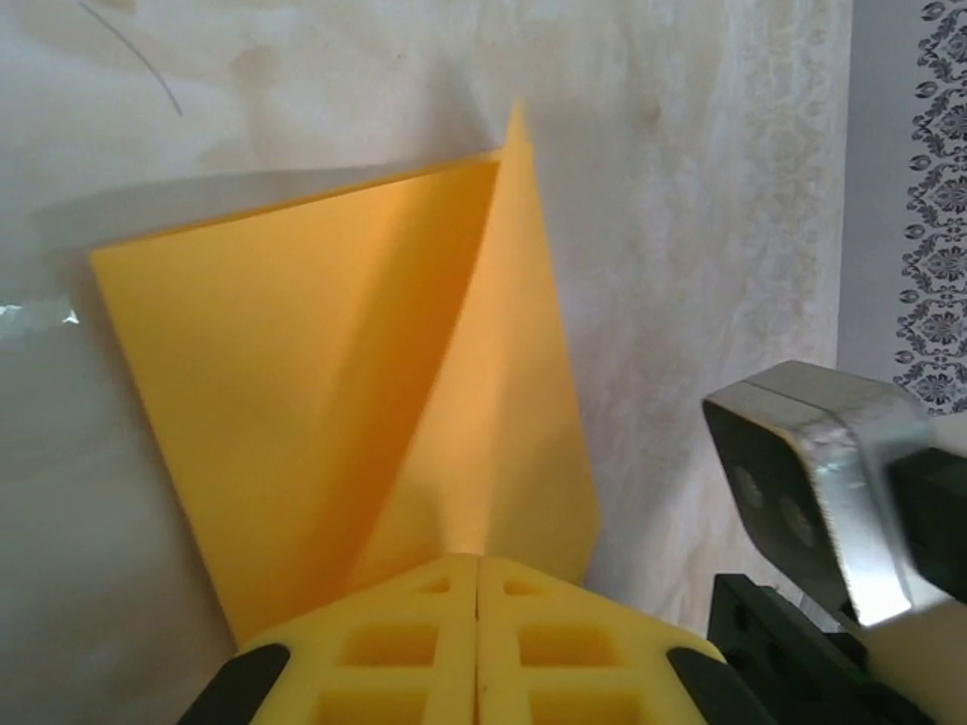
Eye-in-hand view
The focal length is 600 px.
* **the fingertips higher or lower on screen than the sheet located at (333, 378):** lower
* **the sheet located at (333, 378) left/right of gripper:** left
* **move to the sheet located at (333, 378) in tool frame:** left: 0.9 inches, up: 1.2 inches, forward: 0.6 inches
